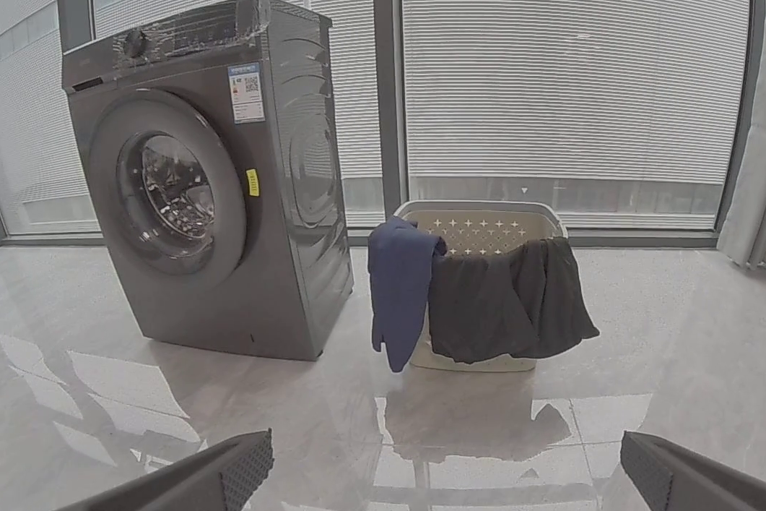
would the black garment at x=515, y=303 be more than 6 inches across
Yes
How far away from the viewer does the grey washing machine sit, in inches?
25.4
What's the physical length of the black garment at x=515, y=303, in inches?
12.3
